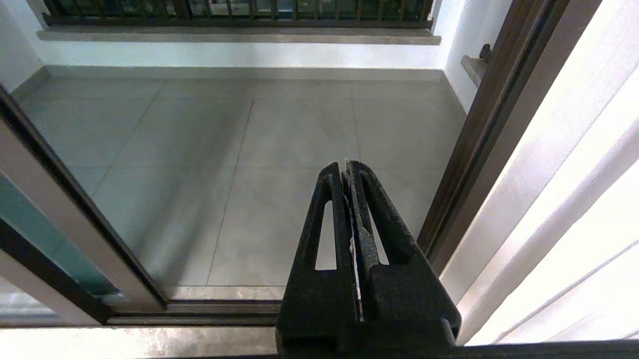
Input: Can you tell if the point at 396,13 is closer to the camera than the point at 246,224? (yes/no)
Output: No.
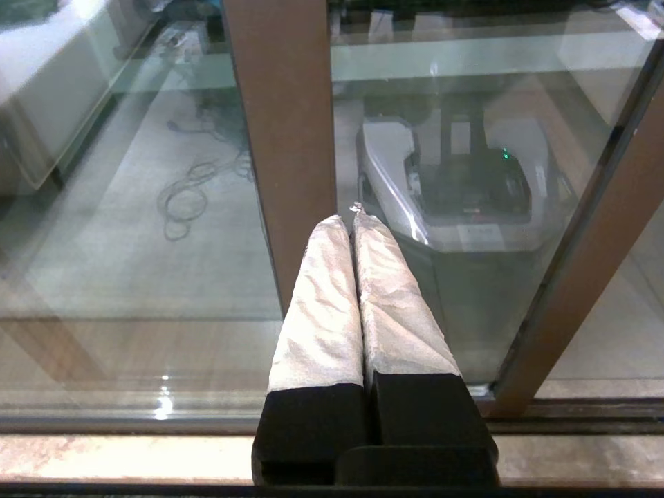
Input: Can you tell if the point at 389,68 is closer to the camera than the point at 152,431? (yes/no)
Output: Yes.
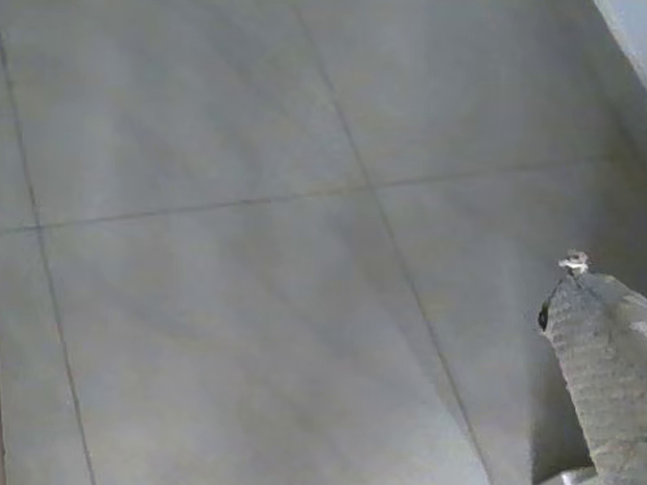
Input: Can you tell if the point at 324,282 is closer to the camera than the point at 124,475? (yes/no)
Output: No.
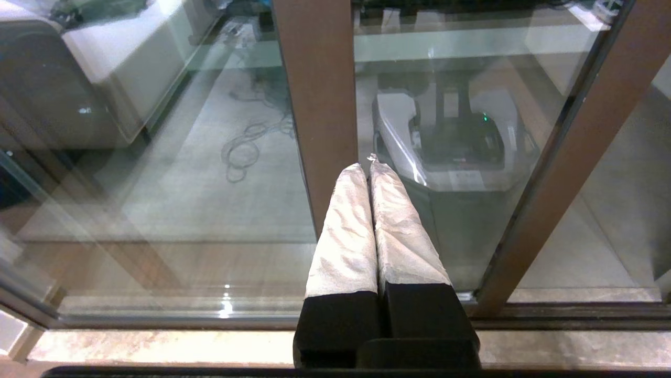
Input: Can you tell if the point at 580,295 is closer to the camera than the point at 552,98? (yes/no)
Output: No.
